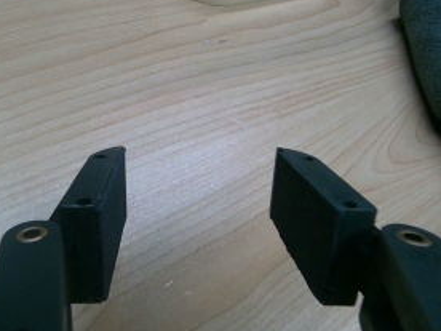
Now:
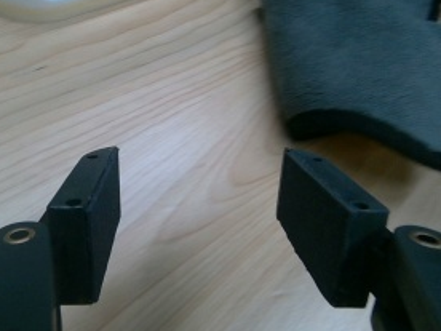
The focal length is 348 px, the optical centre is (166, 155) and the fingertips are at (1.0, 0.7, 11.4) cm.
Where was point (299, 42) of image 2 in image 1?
out of view
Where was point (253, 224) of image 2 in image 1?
[414, 196]
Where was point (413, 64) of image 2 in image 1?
out of view
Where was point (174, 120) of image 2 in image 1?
[336, 101]
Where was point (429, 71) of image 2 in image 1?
out of view
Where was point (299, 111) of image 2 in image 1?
out of view
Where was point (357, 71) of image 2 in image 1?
out of view
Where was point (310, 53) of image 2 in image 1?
out of view
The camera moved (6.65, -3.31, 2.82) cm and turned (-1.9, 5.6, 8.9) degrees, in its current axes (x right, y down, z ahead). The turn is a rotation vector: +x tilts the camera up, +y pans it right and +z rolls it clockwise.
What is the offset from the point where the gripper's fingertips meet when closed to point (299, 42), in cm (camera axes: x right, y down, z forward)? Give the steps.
Same point in image 1: out of view, so can't triangulate
Depth by eye ≈ 18.7 cm
Right of the camera = (x - centre x) × depth / focal length = (299 - 166) × 18.7 / 348 = 7.1 cm
Down from the camera = (y - centre y) × depth / focal length = (42 - 155) × 18.7 / 348 = -6.1 cm
Offset = (right, down, depth) - fingertips = (7.1, -6.1, 18.7) - (1.0, 0.7, 11.4) = (6.1, -6.8, 7.3) cm
Would closing now pinch that exact spot? no
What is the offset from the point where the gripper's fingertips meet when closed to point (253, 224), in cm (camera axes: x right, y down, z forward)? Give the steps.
Same point in image 1: (414, 196)
Lens distortion: small
Corrected for the turn = (414, 196) rotated by (1.9, -5.6, -8.9) degrees = (368, 148)
Shift in x = 368 - 253 = 115 px
Pixels from centre = 368 - 166 = 202 px
Depth = (focal length × move right - pixels from centre × move ahead) / shift = (348 × 6.65 - 202 × 2.82) / 115 = (2314.2 - 569.64) / 115 = 1744.56 / 115 = 15.2 cm
Right of the camera = (x - centre x) × depth / focal length = (253 - 166) × 15.2 / 348 = 3.8 cm
Down from the camera = (y - centre y) × depth / focal length = (224 - 155) × 15.2 / 348 = 3.0 cm
Offset = (right, down, depth) - fingertips = (3.8, 3.0, 15.2) - (1.0, 0.7, 11.4) = (2.8, 2.3, 3.8) cm
Would closing now pinch that exact spot? no
